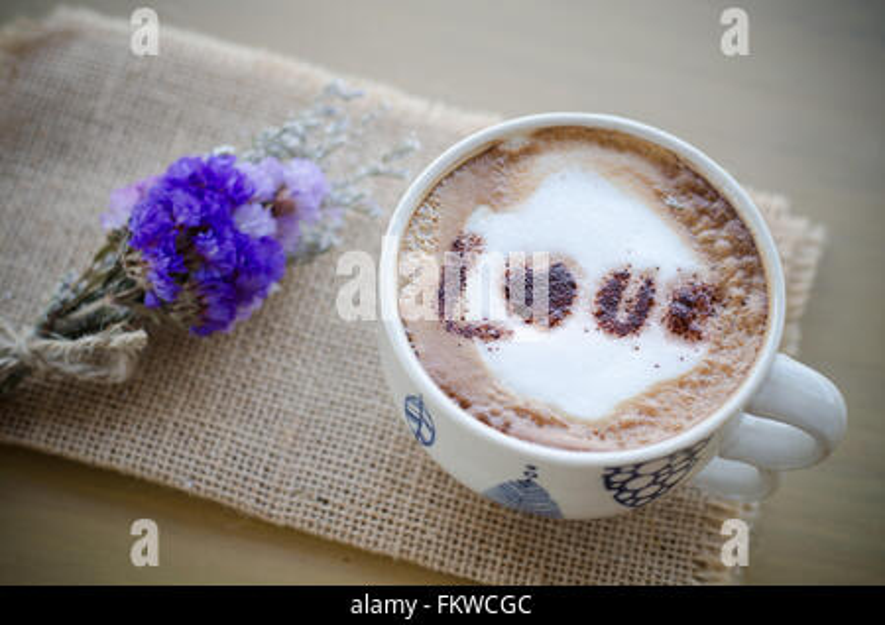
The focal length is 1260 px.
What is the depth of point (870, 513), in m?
0.35
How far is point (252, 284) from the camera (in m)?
0.34
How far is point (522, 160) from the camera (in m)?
0.32
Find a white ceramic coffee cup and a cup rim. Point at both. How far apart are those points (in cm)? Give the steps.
White ceramic coffee cup: pixel (638, 474), depth: about 28.4 cm
Cup rim: pixel (606, 124), depth: about 31.5 cm
Difference in the image plane: about 8.3 cm
Depth difference = 31.5 - 28.4 = 3.1 cm
Distance = sqrt(difference in the image plane^2 + depth difference^2) = sqrt(8.3^2 + 3.1^2) = 8.9 cm
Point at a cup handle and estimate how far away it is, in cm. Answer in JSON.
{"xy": [777, 433], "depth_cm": 30.6}
